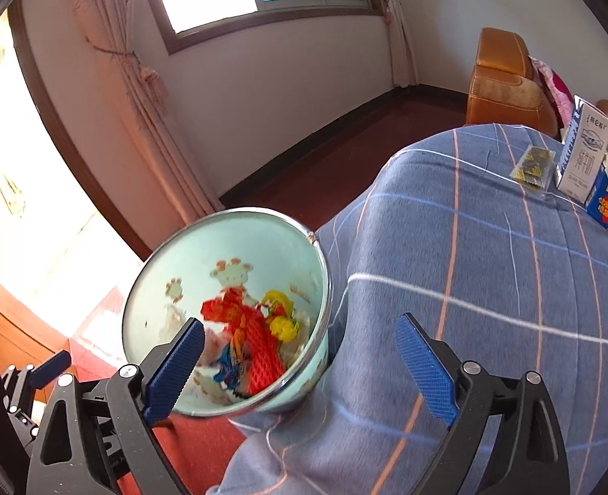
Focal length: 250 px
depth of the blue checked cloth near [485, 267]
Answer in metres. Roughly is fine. 0.16 metres
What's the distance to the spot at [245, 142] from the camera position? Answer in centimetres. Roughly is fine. 118 centimetres
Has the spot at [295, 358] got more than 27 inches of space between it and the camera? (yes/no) no
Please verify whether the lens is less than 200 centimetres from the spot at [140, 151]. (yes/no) yes
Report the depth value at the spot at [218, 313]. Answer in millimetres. 321 millimetres
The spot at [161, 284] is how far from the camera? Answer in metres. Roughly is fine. 0.27 metres
